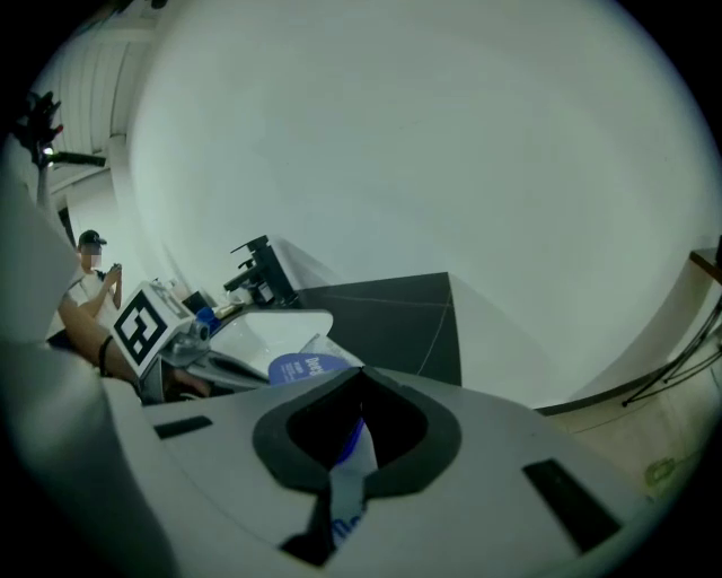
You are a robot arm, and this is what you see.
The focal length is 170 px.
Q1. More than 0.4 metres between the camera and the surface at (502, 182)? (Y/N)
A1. N

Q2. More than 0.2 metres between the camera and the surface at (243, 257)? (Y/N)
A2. Y

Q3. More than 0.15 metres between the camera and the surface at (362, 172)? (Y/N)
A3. Y

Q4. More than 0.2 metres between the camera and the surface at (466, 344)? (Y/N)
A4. Y

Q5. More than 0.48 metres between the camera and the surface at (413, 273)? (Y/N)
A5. N

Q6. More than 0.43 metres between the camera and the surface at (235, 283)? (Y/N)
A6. N

